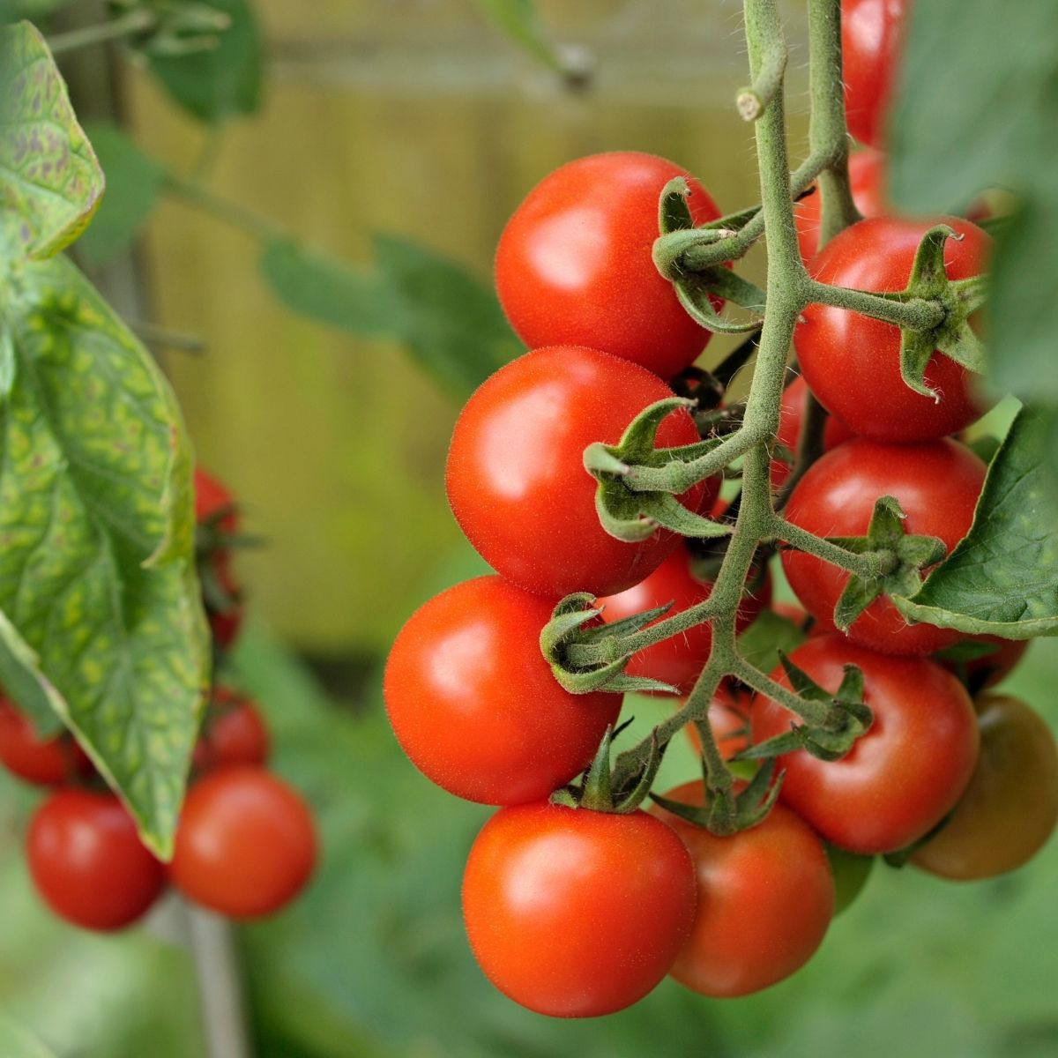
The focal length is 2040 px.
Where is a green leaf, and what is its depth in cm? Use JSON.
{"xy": [446, 316], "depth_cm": 47.1}
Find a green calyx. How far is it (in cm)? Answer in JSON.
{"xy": [889, 561], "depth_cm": 28.7}
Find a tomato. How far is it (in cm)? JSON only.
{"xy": [548, 471], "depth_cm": 27.6}
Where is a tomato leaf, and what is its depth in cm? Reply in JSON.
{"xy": [121, 194], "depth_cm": 45.5}
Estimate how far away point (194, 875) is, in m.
0.438
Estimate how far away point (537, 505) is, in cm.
27.6
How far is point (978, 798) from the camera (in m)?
0.325
